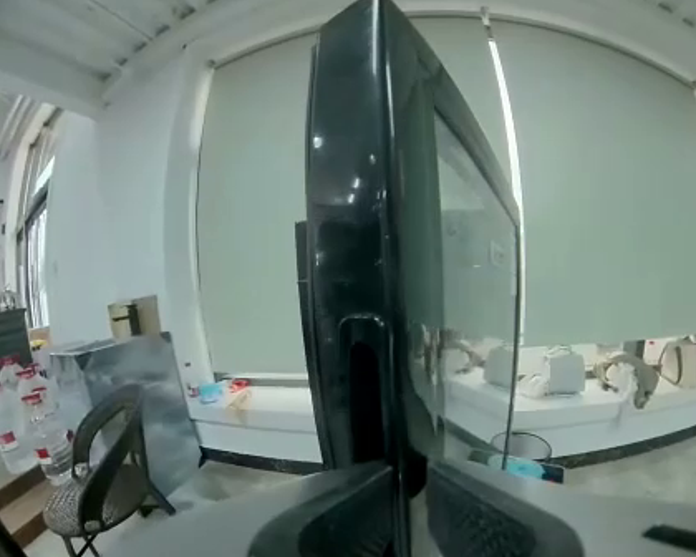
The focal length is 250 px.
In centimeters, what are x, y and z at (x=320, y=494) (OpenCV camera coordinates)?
(-1.3, 7.2, 6.6)

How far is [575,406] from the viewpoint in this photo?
0.716 meters

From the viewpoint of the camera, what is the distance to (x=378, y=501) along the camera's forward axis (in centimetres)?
7.3

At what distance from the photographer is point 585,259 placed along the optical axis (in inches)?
35.77

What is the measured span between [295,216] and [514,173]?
1.089m

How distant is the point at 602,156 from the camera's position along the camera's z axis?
0.890 m

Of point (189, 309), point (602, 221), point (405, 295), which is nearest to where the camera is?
point (405, 295)

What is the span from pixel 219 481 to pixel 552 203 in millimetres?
2224

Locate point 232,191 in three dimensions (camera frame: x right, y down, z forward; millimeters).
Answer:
(-659, -508, 1442)

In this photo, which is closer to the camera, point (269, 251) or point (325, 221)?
point (325, 221)

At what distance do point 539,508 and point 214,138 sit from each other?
1965mm

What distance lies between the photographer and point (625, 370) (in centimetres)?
68.8

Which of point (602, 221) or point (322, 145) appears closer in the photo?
point (322, 145)

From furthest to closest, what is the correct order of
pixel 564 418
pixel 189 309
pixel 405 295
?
pixel 189 309
pixel 564 418
pixel 405 295

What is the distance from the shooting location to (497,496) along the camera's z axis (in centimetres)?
5.0

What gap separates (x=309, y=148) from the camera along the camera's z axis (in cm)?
11.2

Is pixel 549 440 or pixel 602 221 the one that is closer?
pixel 549 440

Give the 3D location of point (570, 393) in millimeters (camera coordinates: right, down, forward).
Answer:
(1050, 506, 804)

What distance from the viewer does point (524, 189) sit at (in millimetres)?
1014

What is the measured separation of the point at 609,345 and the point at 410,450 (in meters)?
1.606

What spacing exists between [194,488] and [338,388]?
1570mm

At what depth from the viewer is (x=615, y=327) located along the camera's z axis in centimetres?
83.2

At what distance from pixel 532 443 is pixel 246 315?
62.83 inches
